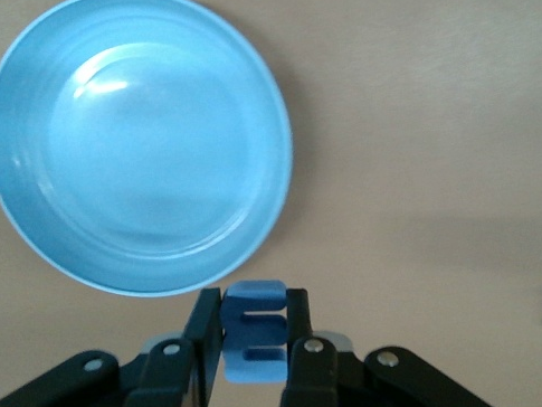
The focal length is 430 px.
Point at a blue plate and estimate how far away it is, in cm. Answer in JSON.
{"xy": [139, 136], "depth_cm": 29.4}
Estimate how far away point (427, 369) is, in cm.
10.4
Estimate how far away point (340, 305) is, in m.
0.313
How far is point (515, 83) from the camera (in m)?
0.280
